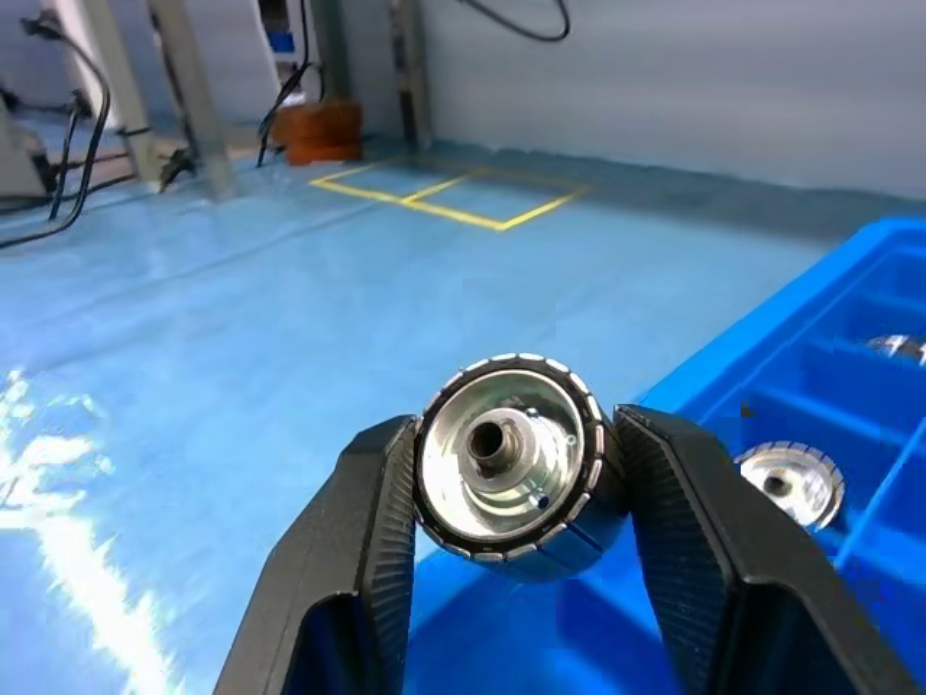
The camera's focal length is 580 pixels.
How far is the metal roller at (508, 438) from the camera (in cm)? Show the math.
True size: about 4.0 cm
Edges: (493, 358), (537, 581)
Apparent size = sqrt((537 - 493)^2 + (581 - 358)^2) = 227 px
Distance = focal length * true size / apparent size = 580 * 4.0 / 227 = 10.2 cm
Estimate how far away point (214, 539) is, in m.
0.27
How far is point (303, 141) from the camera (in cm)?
88.1
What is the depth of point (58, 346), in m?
0.42
